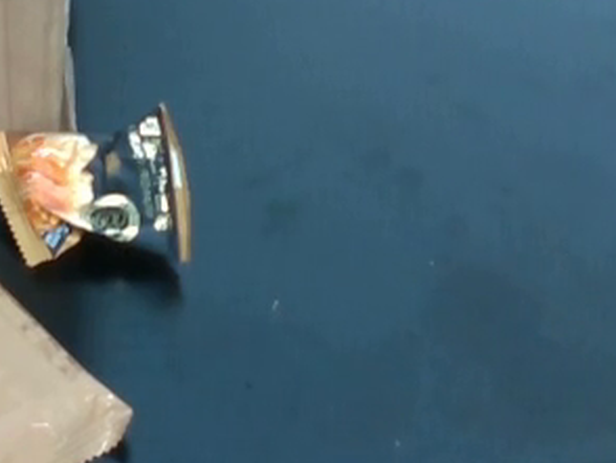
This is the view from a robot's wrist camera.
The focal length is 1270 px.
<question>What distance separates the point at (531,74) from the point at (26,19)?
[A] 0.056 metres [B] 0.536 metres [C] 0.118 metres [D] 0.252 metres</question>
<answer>[D] 0.252 metres</answer>
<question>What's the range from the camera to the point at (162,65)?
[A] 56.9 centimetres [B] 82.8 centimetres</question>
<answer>[A] 56.9 centimetres</answer>
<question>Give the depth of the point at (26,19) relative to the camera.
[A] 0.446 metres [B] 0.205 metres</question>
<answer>[A] 0.446 metres</answer>
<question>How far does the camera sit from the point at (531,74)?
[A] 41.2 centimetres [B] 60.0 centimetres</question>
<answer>[B] 60.0 centimetres</answer>
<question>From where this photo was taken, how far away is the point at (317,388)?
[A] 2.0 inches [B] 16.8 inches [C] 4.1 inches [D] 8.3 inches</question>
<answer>[B] 16.8 inches</answer>
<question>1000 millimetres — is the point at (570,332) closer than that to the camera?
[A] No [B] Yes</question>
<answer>[B] Yes</answer>
